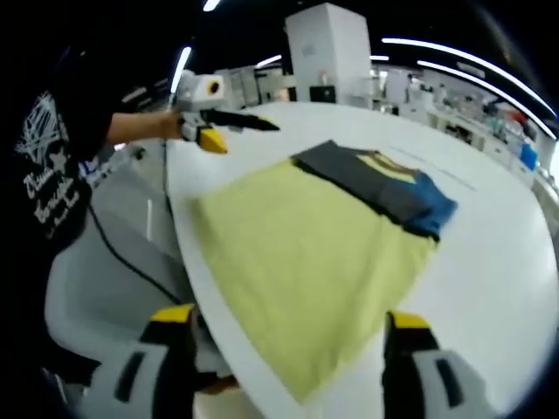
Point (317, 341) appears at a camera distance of 14 cm.
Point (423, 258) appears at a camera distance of 18 cm.
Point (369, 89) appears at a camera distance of 179 cm.
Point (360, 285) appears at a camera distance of 18 cm.
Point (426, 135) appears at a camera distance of 55 cm.
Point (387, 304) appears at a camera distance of 16 cm.
